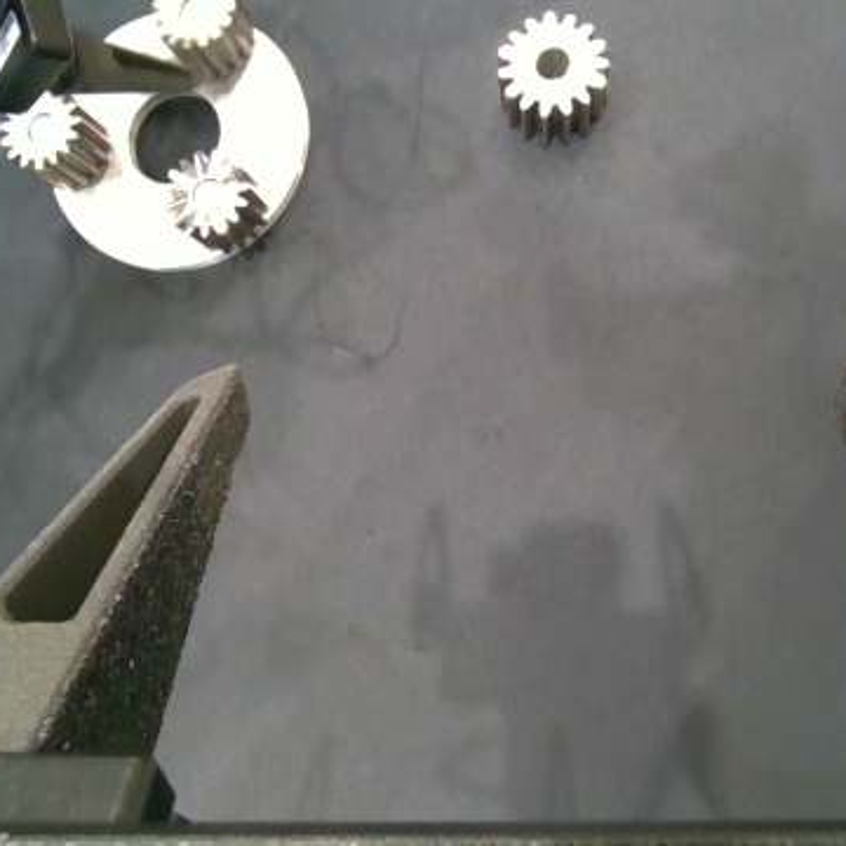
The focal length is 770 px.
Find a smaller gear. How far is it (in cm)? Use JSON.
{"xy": [55, 142], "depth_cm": 36.2}
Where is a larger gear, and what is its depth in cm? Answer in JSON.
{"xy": [551, 74], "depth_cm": 35.4}
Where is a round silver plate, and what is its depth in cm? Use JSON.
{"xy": [118, 215], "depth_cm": 38.3}
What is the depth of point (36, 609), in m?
0.08
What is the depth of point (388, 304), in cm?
37.2
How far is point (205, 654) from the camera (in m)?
0.36
